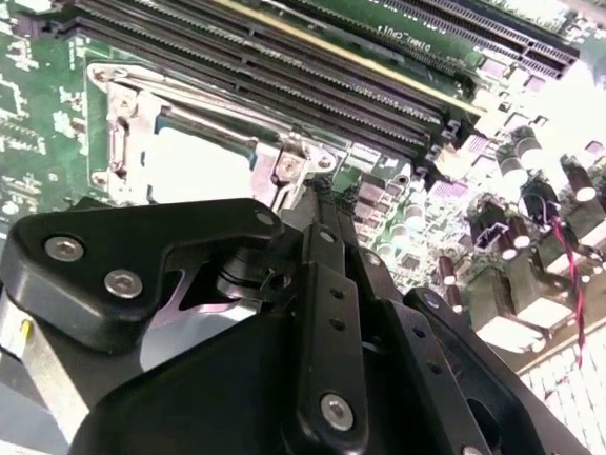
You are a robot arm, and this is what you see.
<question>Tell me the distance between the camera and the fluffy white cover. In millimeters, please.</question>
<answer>fluffy white cover not visible</answer>
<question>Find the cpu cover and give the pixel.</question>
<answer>(270, 174)</answer>
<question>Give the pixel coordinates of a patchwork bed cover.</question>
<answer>not in frame</answer>
